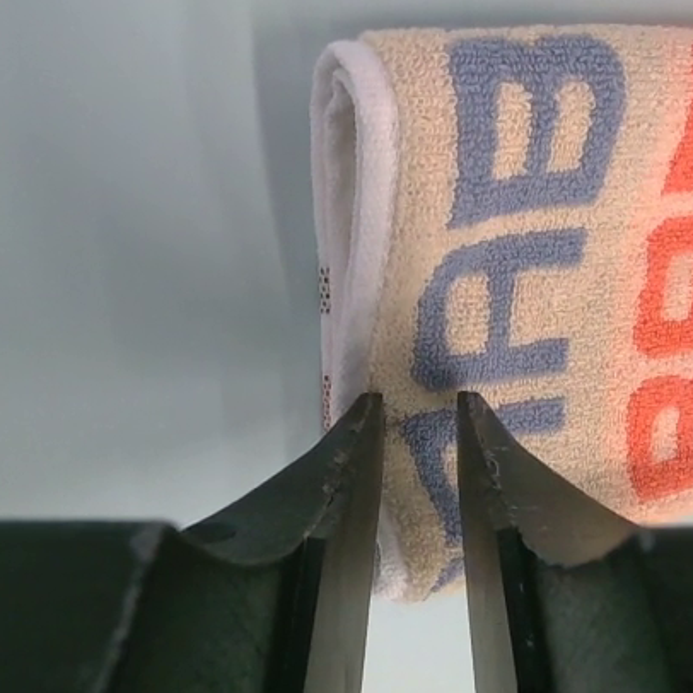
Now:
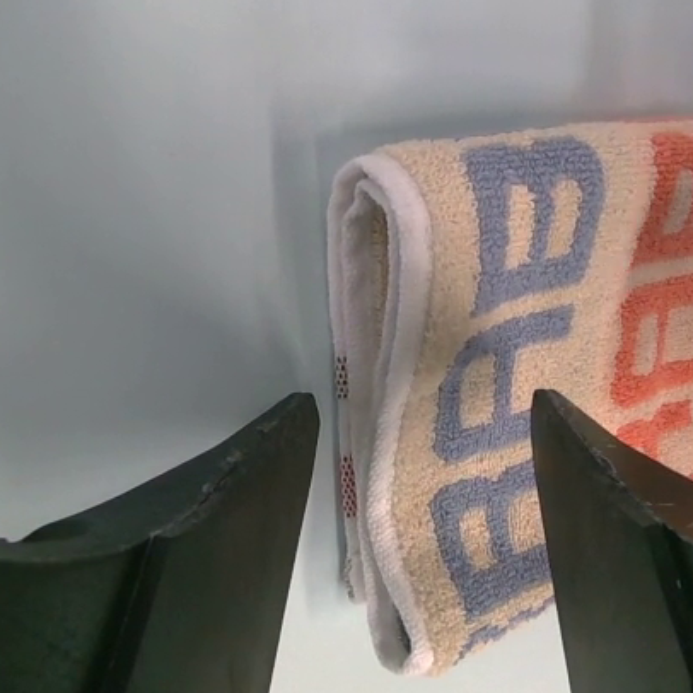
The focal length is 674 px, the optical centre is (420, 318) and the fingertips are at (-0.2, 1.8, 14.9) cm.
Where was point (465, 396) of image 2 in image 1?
[451, 317]
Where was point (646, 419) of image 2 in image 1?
[683, 375]
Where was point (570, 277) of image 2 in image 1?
[580, 196]
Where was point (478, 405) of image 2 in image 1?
[469, 330]
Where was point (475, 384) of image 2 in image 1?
[464, 306]
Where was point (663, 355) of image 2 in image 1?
out of view
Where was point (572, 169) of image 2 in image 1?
[584, 70]
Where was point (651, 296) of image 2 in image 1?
[687, 231]
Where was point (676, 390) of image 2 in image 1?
out of view
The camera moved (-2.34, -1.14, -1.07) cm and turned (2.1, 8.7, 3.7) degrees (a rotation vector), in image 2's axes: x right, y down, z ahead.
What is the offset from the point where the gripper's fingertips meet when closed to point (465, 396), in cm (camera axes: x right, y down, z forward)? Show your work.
Same point in image 1: (451, 317)
Lens distortion: small
Without the rotation = (451, 317) rotated by (-2.1, -8.7, -3.7) degrees = (349, 343)
Parallax in x = 349 - 465 = -116 px
Pixels from centre = 349 - 420 = -71 px
Depth = (focal length * move right - pixels from centre * move ahead) / parallax = (674 * (-2.34) - (-71) * (-1.07)) / (-116) = (-1577.16 - 75.97) / (-116) = -1653.13 / (-116) = 14.3 cm
Right of the camera = (x - centre x) * depth / focal length = (465 - 420) * 14.3 / 674 = 1.0 cm
Down from the camera = (y - centre y) * depth / focal length = (396 - 318) * 14.3 / 674 = 1.7 cm
From the fingertips = (right, down, depth) - fingertips = (1.0, 1.7, 14.3) - (-0.2, 1.8, 14.9) = (1.2, -0.1, -0.6) cm
Would closing now pinch that exact spot? yes
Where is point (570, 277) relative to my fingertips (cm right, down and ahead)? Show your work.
Same point in image 1: (580, 196)
Lens distortion: small
Without the rotation = (580, 196) rotated by (-2.1, -8.7, -3.7) degrees = (467, 217)
Parallax in x = 467 - 570 = -103 px
Pixels from centre = 467 - 420 = 47 px
Depth = (focal length * move right - pixels from centre * move ahead) / parallax = (674 * (-2.34) - 47 * (-1.07)) / (-103) = (-1577.16 - (-50.29)) / (-103) = -1526.87 / (-103) = 14.8 cm
Right of the camera = (x - centre x) * depth / focal length = (570 - 420) * 14.8 / 674 = 3.3 cm
Down from the camera = (y - centre y) * depth / focal length = (277 - 318) * 14.8 / 674 = -0.9 cm
From the fingertips = (right, down, depth) - fingertips = (3.3, -0.9, 14.8) - (-0.2, 1.8, 14.9) = (3.5, -2.7, -0.1) cm
Would closing now pinch that exact spot? no
